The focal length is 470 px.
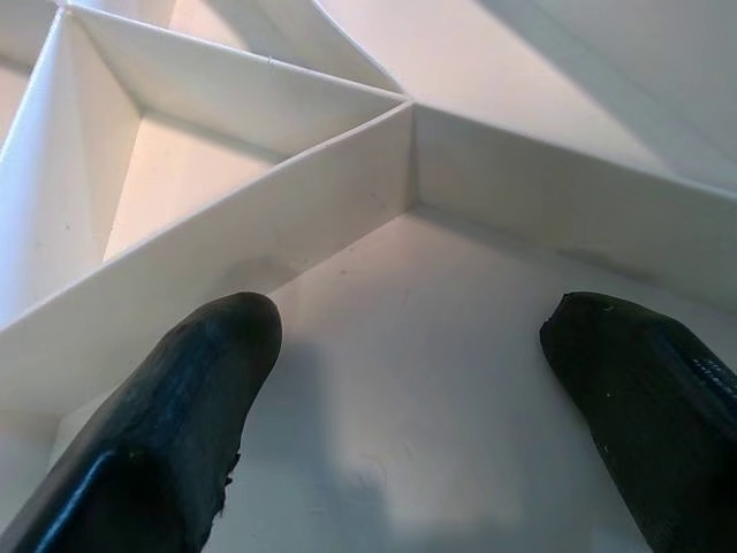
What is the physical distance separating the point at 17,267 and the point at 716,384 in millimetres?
127

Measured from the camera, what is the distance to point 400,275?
113 mm

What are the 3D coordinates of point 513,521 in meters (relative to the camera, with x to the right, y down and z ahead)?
(0.025, 0.046, 0.086)

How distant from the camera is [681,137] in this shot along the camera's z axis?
0.372 ft

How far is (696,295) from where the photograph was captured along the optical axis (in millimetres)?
97

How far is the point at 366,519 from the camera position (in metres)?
0.091

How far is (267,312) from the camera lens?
92mm

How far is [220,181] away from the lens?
13.0cm

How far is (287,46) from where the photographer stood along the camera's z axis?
0.469ft

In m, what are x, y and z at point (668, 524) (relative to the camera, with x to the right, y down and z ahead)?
(0.042, 0.036, 0.067)

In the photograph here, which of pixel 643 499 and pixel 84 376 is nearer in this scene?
pixel 643 499

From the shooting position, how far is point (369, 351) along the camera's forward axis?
106mm

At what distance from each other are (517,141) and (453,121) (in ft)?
0.044

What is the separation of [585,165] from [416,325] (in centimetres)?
4.8

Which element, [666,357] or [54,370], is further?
[54,370]

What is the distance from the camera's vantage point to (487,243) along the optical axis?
0.112 meters

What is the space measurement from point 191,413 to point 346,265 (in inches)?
2.40

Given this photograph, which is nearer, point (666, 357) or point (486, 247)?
point (666, 357)

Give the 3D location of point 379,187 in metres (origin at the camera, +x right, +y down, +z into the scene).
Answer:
(0.001, -0.020, 0.107)

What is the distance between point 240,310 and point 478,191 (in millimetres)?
58

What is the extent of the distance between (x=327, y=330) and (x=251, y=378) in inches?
1.09
